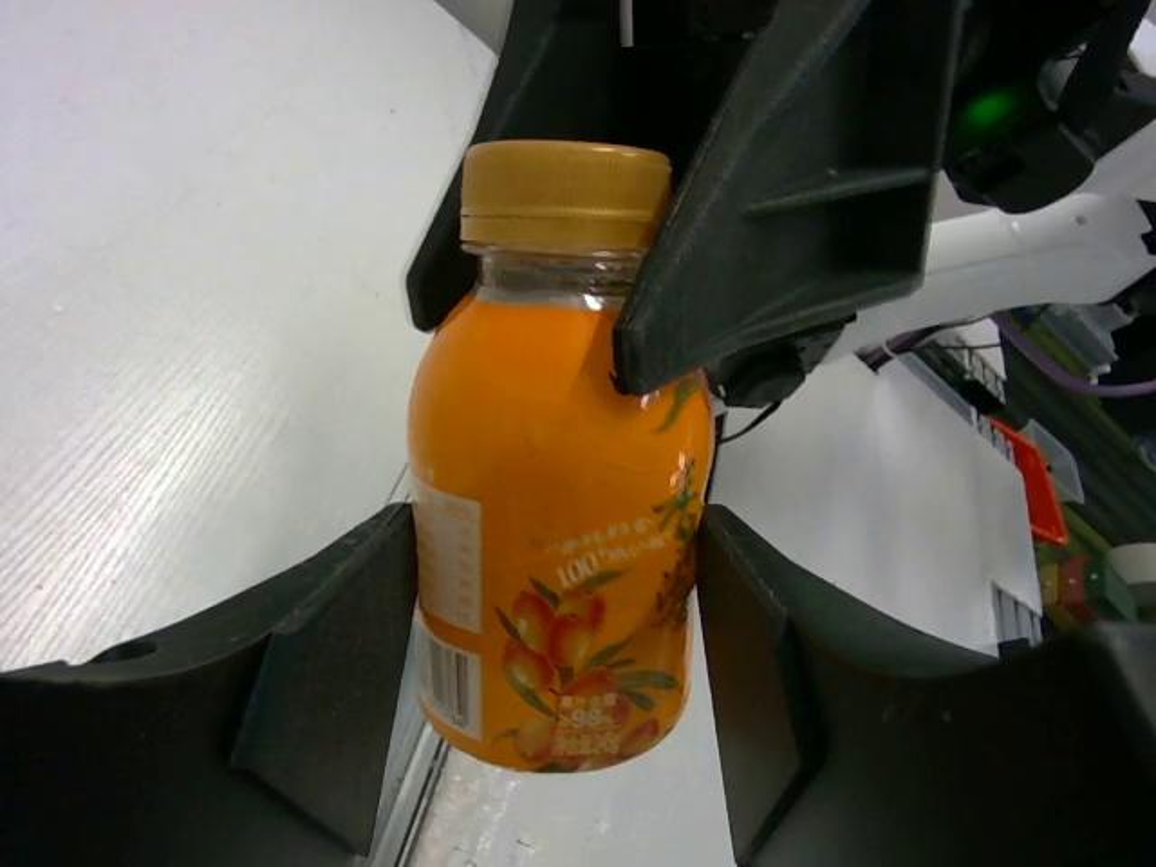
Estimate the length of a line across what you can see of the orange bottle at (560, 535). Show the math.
Physical span ≈ 11.2 cm
Edges: (560, 141), (560, 770)
Apparent span = 770 − 141 = 629 px
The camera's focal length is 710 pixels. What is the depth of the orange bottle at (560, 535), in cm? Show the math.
Distance from the camera = focal length × physical span / apparent span = 710 × 11.2 / 629 = 12.6 cm
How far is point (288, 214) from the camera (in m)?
0.405
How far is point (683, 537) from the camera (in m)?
0.130
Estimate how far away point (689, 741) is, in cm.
42.6
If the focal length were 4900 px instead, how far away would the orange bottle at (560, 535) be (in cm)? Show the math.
Distance from the camera = focal length × physical span / apparent span = 4900 × 11.2 / 629 = 87.2 cm
